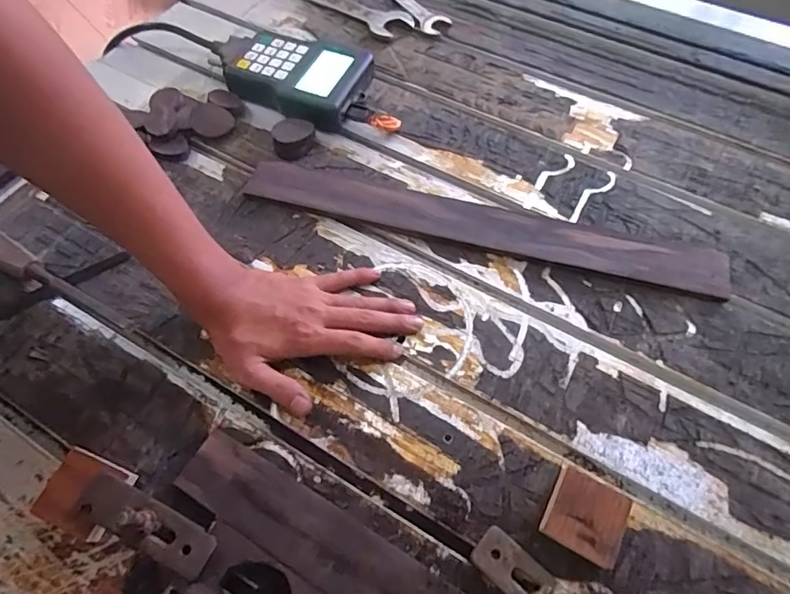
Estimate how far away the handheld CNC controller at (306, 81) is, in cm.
57.4
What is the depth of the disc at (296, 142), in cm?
53.2
